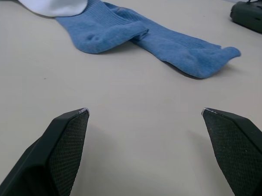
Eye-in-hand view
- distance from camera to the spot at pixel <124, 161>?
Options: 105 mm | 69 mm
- 105 mm
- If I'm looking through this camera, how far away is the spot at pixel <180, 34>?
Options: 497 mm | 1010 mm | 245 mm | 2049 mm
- 245 mm
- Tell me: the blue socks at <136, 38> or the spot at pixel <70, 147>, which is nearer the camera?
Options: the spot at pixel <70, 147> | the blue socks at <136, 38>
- the spot at pixel <70, 147>
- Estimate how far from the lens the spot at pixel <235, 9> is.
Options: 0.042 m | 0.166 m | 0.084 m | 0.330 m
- 0.330 m
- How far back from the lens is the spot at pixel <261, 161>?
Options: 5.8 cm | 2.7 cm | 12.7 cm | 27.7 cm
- 5.8 cm
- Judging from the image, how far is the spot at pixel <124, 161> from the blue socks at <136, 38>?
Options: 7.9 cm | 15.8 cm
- 15.8 cm
